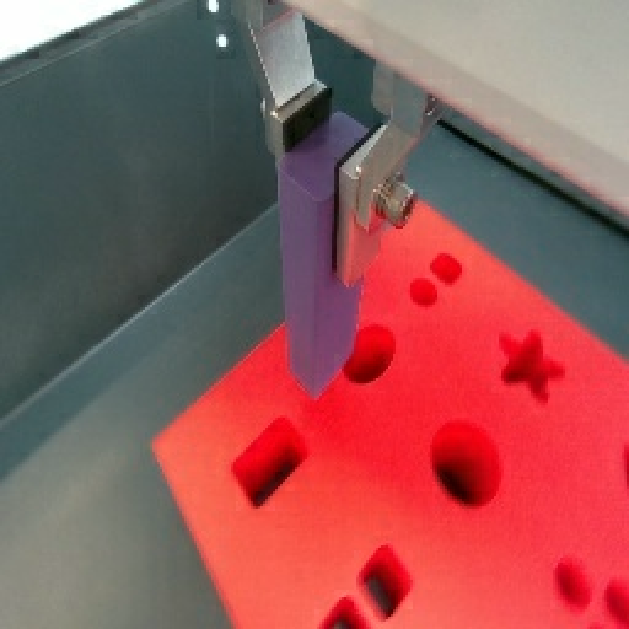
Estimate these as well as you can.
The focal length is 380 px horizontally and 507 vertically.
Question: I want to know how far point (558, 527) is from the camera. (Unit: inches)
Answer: About 7.1 in.

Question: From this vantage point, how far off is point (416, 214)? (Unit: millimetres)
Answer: About 286 mm.

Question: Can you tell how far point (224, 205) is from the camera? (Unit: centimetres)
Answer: About 33.9 cm.

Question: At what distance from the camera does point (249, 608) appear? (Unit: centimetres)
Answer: About 16.8 cm.

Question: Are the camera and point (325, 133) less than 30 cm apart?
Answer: Yes.

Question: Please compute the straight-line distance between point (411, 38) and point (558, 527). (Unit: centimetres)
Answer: About 18.5 cm.

